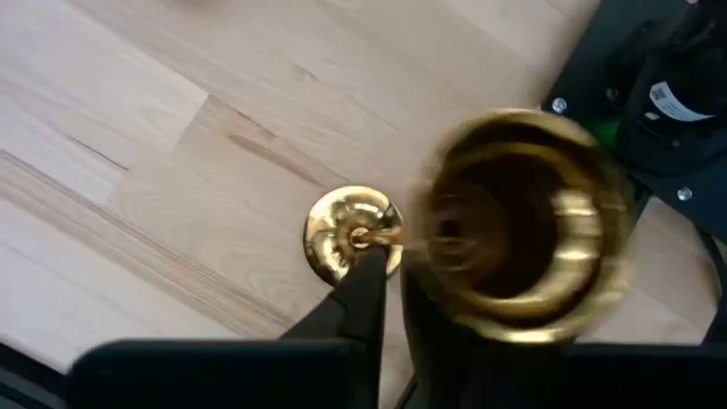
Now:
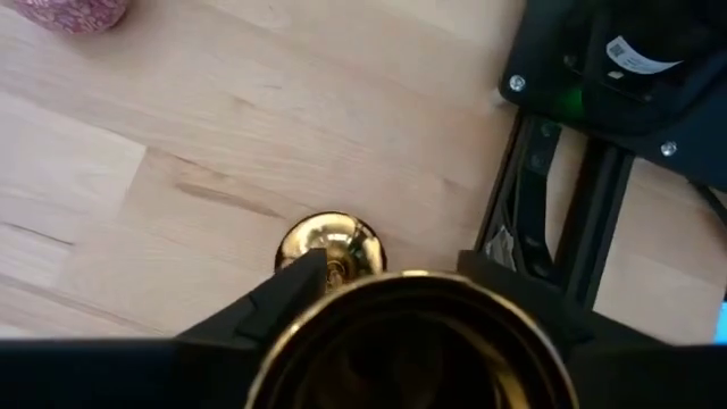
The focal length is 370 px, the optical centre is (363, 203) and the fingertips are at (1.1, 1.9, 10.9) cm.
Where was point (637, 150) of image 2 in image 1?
[655, 189]
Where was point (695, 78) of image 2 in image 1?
[721, 135]
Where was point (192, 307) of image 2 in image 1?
[224, 248]
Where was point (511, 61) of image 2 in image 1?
[558, 84]
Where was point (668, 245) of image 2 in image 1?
[662, 283]
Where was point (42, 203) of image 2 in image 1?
[107, 127]
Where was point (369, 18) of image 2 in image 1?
[432, 17]
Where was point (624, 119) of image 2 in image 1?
[649, 158]
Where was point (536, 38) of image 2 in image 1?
[586, 68]
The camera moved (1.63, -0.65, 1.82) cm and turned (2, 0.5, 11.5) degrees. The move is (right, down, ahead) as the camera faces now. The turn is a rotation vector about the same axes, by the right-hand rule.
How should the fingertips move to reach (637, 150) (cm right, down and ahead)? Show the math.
Same point in image 1: (655, 189)
Lens distortion: small
Without the rotation = (655, 189) rotated by (-2, -0.5, -11.5) degrees = (642, 145)
Parallax in x = 642 − 637 = 5 px, too small to triangulate
Estimated depth ≈ 22.2 cm
Right of the camera ≈ 16.7 cm
Down from the camera ≈ -3.2 cm
Offset = (right, down, depth) − fingertips = (16.7, -3.2, 22.2) − (1.1, 1.9, 10.9) = (15.6, -5.1, 11.3) cm
Between the fingers? no
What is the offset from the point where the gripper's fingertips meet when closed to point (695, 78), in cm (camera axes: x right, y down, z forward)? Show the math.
Same point in image 1: (721, 135)
Lens distortion: small
Without the rotation = (721, 135) rotated by (-2, -0.5, -11.5) degrees = (693, 80)
Parallax in x = 693 − 695 = -2 px, too small to triangulate
Estimated depth ≈ 21.2 cm
Right of the camera ≈ 19.3 cm
Down from the camera ≈ -7.2 cm
Offset = (right, down, depth) − fingertips = (19.3, -7.2, 21.2) − (1.1, 1.9, 10.9) = (18.2, -9.1, 10.3) cm
Between the fingers? no
